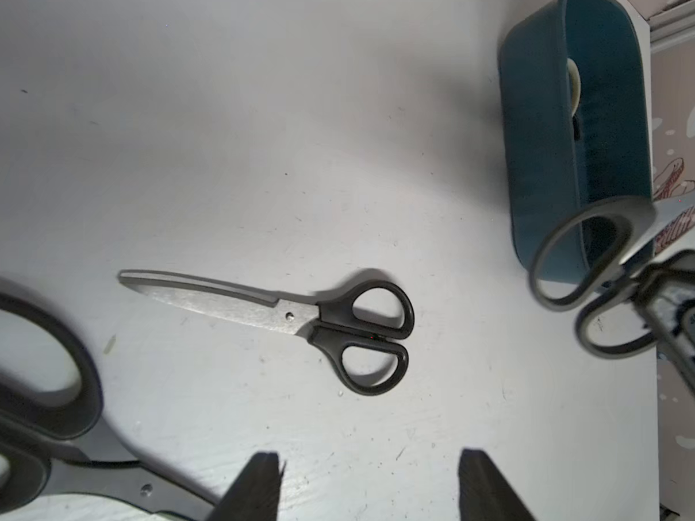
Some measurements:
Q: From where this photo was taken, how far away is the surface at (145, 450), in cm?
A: 18.4 cm
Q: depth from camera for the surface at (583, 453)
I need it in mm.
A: 415 mm
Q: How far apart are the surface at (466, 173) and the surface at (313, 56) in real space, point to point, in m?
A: 0.152 m
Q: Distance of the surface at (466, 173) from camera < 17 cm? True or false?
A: False
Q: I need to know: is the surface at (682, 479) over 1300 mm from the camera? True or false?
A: False
